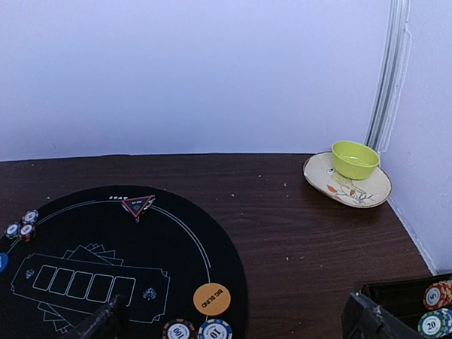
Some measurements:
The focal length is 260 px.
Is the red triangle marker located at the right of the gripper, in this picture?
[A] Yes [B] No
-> [B] No
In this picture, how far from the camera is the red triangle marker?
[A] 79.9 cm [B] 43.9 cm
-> [B] 43.9 cm
